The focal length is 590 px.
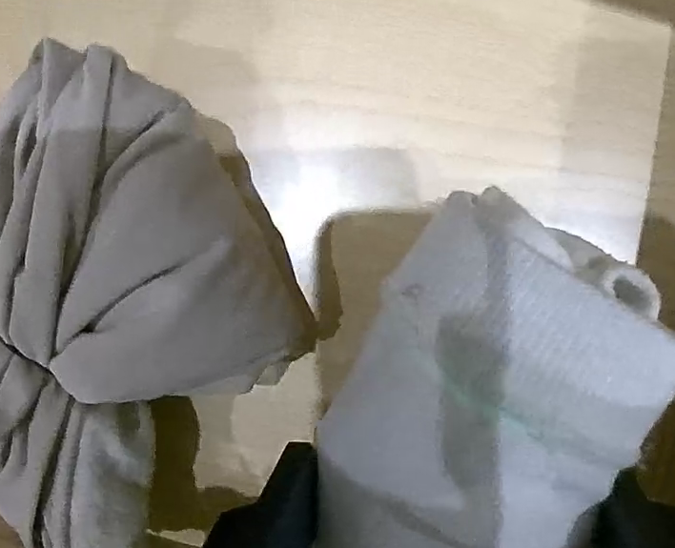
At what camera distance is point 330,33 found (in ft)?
0.442

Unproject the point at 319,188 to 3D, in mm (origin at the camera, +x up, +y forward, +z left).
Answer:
(20, 135, 4)

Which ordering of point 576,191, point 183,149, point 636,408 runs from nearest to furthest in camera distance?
point 636,408, point 183,149, point 576,191

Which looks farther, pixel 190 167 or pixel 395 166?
pixel 395 166

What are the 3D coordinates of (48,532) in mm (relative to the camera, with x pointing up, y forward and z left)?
(-52, 104, 63)

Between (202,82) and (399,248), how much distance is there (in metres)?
0.064

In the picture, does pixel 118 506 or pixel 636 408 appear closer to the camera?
pixel 636 408

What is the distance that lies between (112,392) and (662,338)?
95 millimetres

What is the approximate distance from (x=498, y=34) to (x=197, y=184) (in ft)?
0.261

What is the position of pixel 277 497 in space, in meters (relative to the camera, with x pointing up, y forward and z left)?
(-0.037, 0.093, 0.011)

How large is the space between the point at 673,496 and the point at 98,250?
13.8 centimetres

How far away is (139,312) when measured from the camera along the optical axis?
4.01 inches

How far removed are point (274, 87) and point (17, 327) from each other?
7.9 centimetres

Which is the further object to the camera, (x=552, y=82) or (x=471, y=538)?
(x=552, y=82)

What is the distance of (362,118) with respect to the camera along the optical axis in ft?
0.440

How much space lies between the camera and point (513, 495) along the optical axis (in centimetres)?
8.4

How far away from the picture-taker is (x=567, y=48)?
12.8cm

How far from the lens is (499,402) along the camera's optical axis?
0.083 m

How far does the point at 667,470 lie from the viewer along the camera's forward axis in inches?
4.91

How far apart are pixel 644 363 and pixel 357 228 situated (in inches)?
2.89

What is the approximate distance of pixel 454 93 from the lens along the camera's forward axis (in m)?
0.132

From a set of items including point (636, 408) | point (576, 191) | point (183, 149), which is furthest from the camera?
point (576, 191)

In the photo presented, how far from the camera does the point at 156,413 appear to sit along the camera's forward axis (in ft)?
0.460
